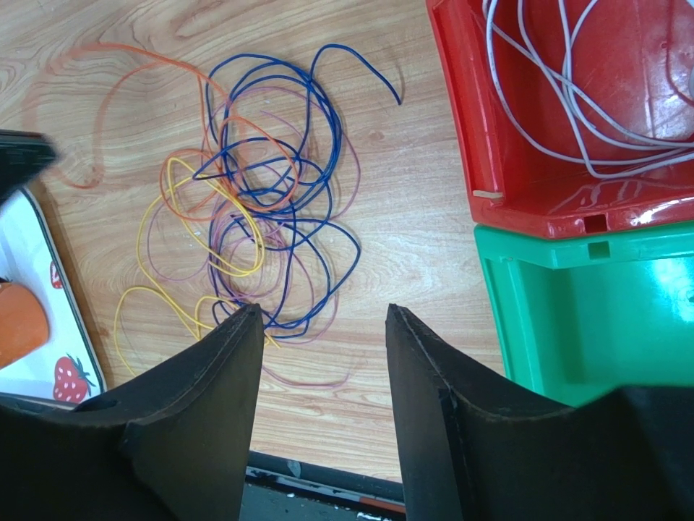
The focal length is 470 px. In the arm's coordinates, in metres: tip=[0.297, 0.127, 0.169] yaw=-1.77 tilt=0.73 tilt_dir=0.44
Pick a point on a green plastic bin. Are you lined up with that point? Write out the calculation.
Green plastic bin: at (649, 304)
Going straight down, the gripper lands at: (447, 216)
Offset right in the image ~ 0.108 m
Offset up in the image ~ -0.034 m
Image right, in the arm's axes = (cos(yaw), sin(yaw)) = (cos(-1.77), sin(-1.77)) = (-0.198, -0.980)
Image up, in the arm's axes = (-sin(yaw), cos(yaw)) = (0.980, -0.198)
Move = offset right * image right + offset up * image up = 0.108 * (-0.198, -0.980) + (-0.034) * (0.980, -0.198) = (-0.055, -0.099) m
New position = tip + move = (0.297, 0.127) + (-0.055, -0.099) = (0.242, 0.028) m
Distance to move = sqrt((-0.055)**2 + (-0.099)**2) = 0.113 m
Lined up (within 0.02 m)? 0.113 >= 0.02, so no
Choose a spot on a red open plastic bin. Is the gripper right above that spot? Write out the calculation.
Red open plastic bin: at (617, 207)
Going straight down, the gripper lands at: (447, 216)
Offset right in the image ~ 0.081 m
Offset up in the image ~ 0.028 m
Image right, in the arm's axes = (cos(yaw), sin(yaw)) = (cos(-1.77), sin(-1.77)) = (-0.198, -0.980)
Image up, in the arm's axes = (-sin(yaw), cos(yaw)) = (0.980, -0.198)
Move = offset right * image right + offset up * image up = 0.081 * (-0.198, -0.980) + 0.028 * (0.980, -0.198) = (0.011, -0.085) m
New position = tip + move = (0.297, 0.127) + (0.011, -0.085) = (0.308, 0.042) m
Distance to move = sqrt(0.011**2 + (-0.085)**2) = 0.086 m
Lined up (within 0.02 m)? 0.086 >= 0.02, so no
